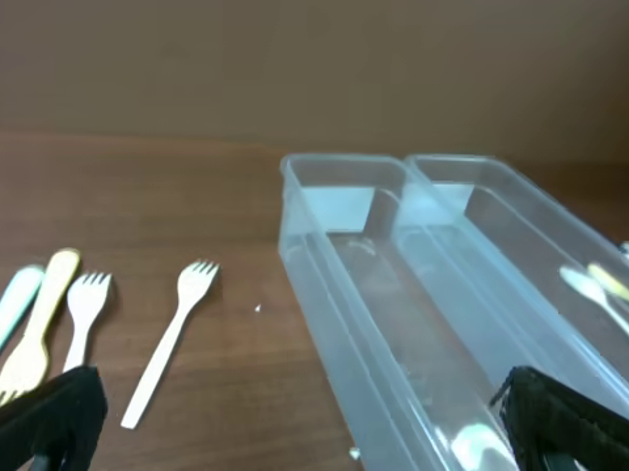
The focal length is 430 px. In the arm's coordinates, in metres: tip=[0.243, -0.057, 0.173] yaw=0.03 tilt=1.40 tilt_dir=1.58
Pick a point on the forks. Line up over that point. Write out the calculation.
Forks: at (32, 332)
Where the gripper would land: below the picture
Gap right in the picture ≈ -0.177 m
Gap up in the picture ≈ 0.142 m
Picture right, in the arm's axes = (cos(yaw), sin(yaw)) = (cos(0.03), sin(0.03)) = (1.000, 0.030)
Picture up, in the arm's axes = (-sin(yaw), cos(yaw)) = (-0.030, 1.000)
Move = gap right * picture right + gap up * picture up = -0.177 * (1.000, 0.030) + 0.142 * (-0.030, 1.000) = (-0.181, 0.137) m
Target = tip + move = (0.243, -0.057) + (-0.181, 0.137) = (0.062, 0.080) m
Distance to move = sqrt((-0.181)^2 + 0.137^2) = 0.227 m
Lined up before moving (within 0.02 m)? 0.227 >= 0.02, so no
